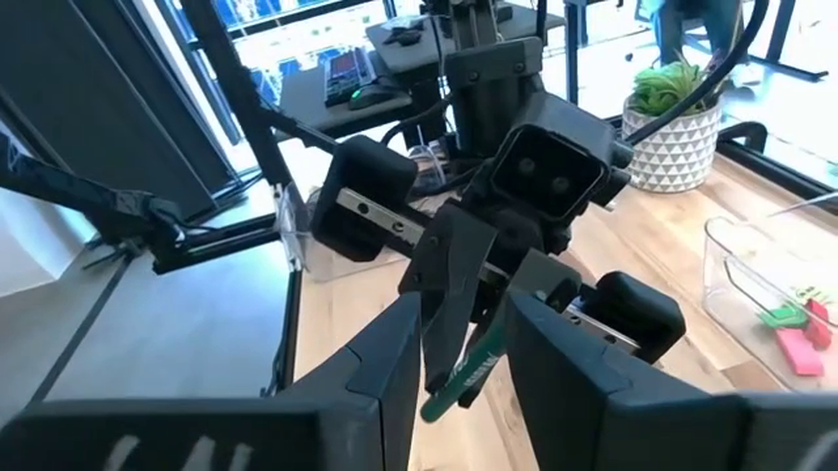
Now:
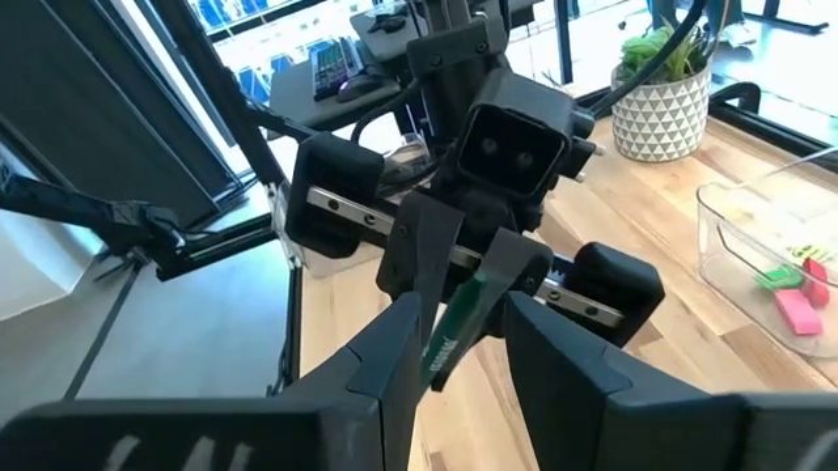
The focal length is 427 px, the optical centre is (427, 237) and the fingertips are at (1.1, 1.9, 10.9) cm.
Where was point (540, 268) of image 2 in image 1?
[567, 293]
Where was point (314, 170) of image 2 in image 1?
[349, 172]
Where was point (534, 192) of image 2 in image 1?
[565, 216]
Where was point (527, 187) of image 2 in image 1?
[558, 211]
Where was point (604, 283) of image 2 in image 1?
[625, 312]
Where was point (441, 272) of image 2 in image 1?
[472, 287]
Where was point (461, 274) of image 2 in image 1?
[487, 290]
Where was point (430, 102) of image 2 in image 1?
[460, 117]
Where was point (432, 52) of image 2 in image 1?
[469, 68]
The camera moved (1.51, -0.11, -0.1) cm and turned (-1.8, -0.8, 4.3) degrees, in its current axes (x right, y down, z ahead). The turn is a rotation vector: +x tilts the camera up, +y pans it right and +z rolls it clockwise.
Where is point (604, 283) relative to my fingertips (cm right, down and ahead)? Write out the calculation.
Match in image 1: (625, 312)
Lens distortion: small
Without the rotation = (625, 312) rotated by (1.8, 0.8, -4.3) degrees = (636, 283)
Shift in x = 636 - 604 = 32 px
Pixels from centre = 636 - 427 = 209 px
Depth = (focal length * move right - pixels from centre * move ahead) / shift = (427 * 1.51 - 209 * (-0.1)) / 32 = (644.77 - (-20.9)) / 32 = 665.67 / 32 = 20.8 cm
Right of the camera = (x - centre x) * depth / focal length = (604 - 427) * 20.8 / 427 = 8.6 cm
Down from the camera = (y - centre y) * depth / focal length = (283 - 237) * 20.8 / 427 = 2.2 cm
From the fingertips = (right, down, depth) - fingertips = (8.6, 2.2, 20.8) - (1.1, 1.9, 10.9) = (7.5, 0.3, 9.9) cm
Between the fingers? no
